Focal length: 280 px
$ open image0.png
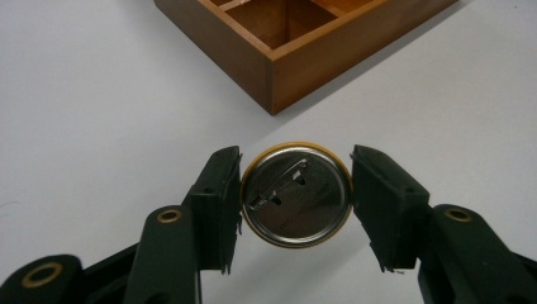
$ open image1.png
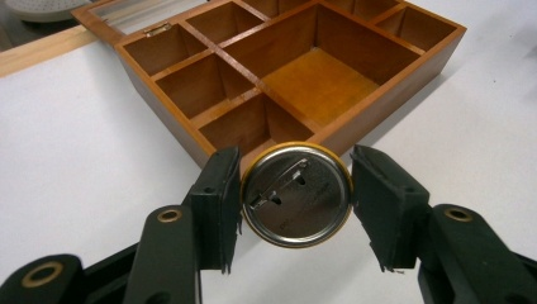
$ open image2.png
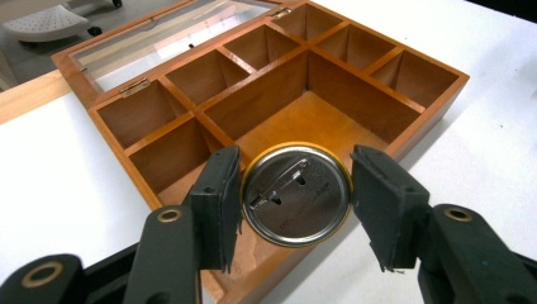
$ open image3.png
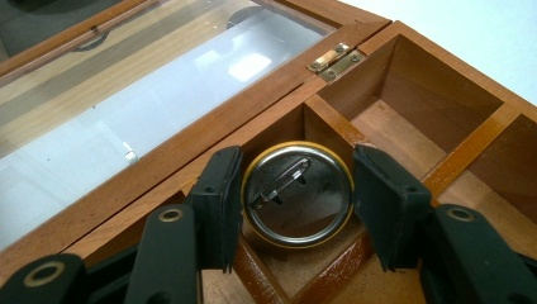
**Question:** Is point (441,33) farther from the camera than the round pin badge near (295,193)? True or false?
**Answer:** True

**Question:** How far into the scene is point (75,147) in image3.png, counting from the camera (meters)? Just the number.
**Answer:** 0.176

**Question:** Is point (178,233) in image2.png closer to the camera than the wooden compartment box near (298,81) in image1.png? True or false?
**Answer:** True

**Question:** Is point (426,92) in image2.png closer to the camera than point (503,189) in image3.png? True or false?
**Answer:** False

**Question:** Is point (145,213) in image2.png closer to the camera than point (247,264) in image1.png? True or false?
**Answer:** False

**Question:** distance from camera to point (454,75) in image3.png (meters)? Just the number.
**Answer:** 0.127

